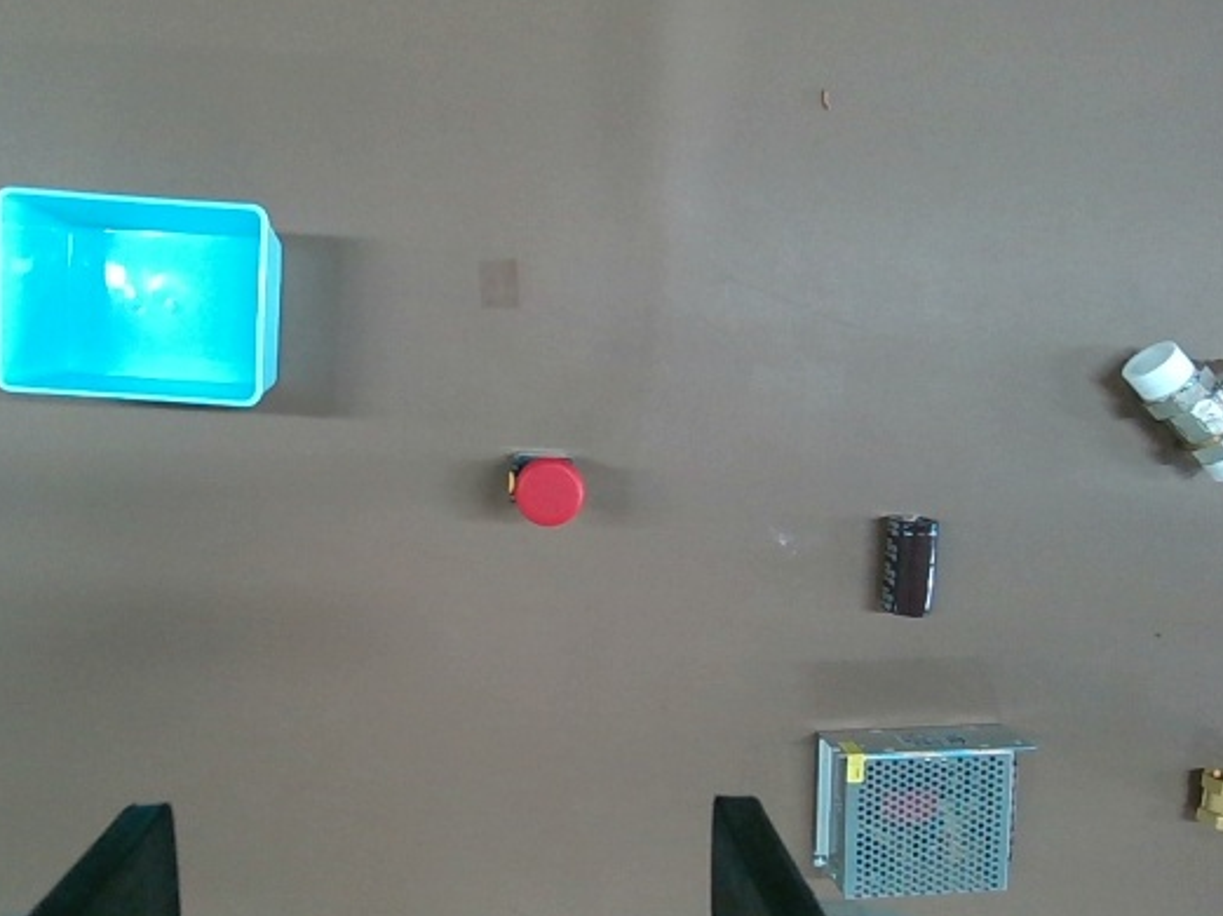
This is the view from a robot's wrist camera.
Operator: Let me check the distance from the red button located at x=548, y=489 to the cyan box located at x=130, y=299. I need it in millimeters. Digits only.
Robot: 285
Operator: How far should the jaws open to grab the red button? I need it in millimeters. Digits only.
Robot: 41
